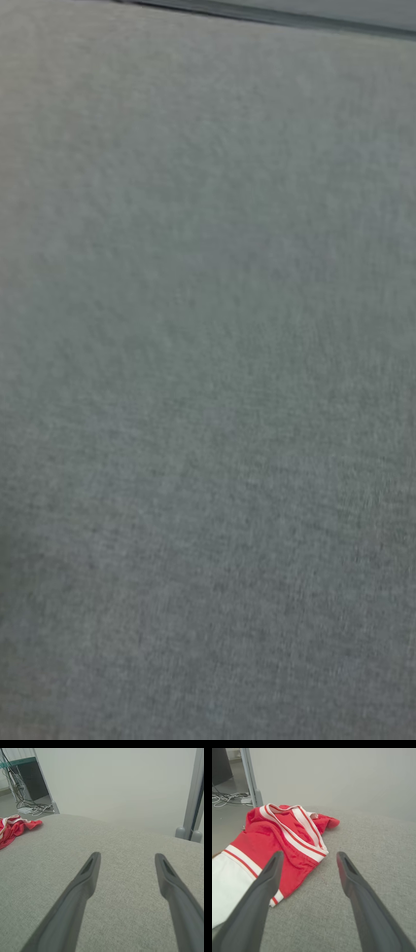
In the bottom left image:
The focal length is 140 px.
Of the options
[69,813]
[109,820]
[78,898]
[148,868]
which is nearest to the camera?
[78,898]

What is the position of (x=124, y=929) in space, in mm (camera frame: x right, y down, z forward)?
(27, 98, 168)

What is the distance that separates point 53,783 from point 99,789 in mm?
428

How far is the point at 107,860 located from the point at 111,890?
0.238 ft

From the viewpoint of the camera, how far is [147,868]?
0.788ft

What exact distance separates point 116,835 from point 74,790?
2.210 feet

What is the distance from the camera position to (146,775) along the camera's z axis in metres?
0.546

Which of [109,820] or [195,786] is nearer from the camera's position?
[195,786]

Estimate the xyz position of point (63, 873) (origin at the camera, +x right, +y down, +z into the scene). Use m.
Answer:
(-0.069, 0.043, 0.273)

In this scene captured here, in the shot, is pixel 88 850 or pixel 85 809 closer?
pixel 88 850

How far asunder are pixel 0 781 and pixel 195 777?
3.054 metres

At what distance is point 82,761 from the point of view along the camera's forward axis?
74.0 centimetres

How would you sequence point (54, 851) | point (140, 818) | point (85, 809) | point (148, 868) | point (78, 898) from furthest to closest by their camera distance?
point (85, 809), point (140, 818), point (54, 851), point (148, 868), point (78, 898)

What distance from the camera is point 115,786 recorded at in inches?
26.96

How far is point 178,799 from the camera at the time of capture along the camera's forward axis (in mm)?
504

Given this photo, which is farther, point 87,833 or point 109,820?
point 109,820

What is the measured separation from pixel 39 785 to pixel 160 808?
6.529ft

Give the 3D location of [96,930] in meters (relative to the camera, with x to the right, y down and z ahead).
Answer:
(-0.007, 0.100, 0.177)

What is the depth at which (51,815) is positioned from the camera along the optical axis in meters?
0.593

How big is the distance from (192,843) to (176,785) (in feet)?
1.013

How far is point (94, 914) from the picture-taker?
0.194m

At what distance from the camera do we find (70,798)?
989mm

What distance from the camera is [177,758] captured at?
43.5cm
